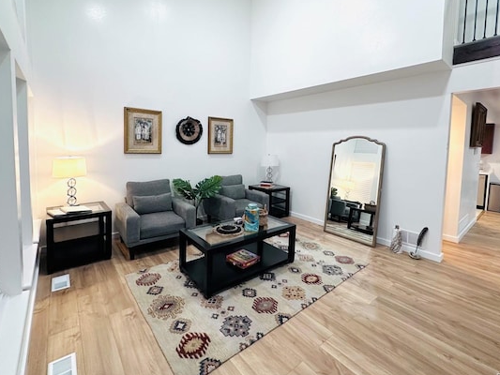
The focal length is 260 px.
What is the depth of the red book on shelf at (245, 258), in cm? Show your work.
Opposite edges: (230, 264), (256, 254)
True size ≈ 29.7 cm
Apparent size = √((256 − 230)² + (264 − 254)²) = 28 px
Depth = focal length × true size / apparent size = 260 × 29.7 / 28 = 275.8 cm
